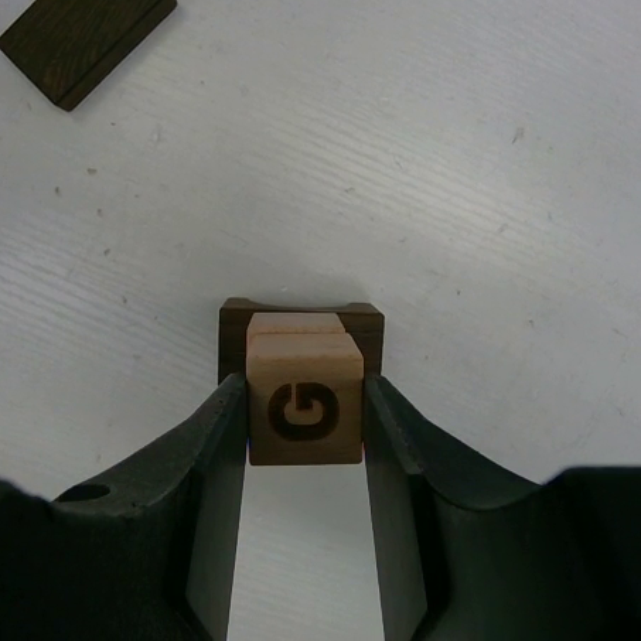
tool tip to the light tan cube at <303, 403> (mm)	11
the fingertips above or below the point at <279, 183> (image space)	below
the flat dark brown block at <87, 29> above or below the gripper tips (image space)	above
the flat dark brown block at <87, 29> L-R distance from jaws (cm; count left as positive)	7.7
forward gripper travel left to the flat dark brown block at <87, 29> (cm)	11.4
